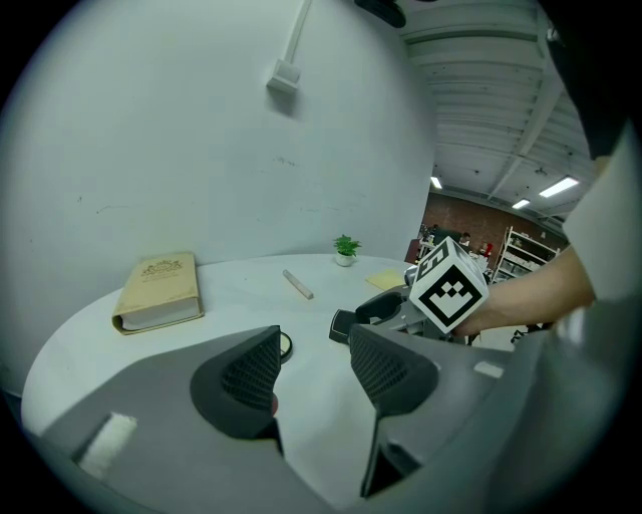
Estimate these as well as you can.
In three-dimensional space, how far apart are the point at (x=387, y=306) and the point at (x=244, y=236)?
16.7 in.
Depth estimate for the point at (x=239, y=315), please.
9.8 in.
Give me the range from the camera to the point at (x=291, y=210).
20.0 in.
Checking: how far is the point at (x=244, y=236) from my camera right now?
17.2 in.
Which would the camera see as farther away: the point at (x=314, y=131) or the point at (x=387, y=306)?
The point at (x=314, y=131).
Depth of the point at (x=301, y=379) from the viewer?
6.5 in.
